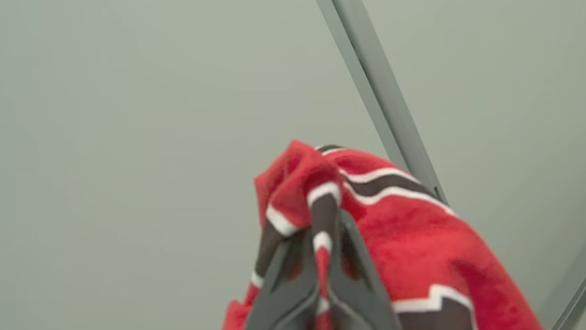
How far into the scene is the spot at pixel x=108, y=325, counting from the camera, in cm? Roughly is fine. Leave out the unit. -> 44
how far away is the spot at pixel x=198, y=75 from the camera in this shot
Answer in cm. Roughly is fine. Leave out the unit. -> 52
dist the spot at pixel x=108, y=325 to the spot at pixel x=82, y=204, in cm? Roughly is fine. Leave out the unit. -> 12
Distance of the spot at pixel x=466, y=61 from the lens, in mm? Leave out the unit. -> 797
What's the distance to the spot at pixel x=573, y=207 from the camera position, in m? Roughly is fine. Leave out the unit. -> 0.95
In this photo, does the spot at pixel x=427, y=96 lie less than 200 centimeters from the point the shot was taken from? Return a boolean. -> true
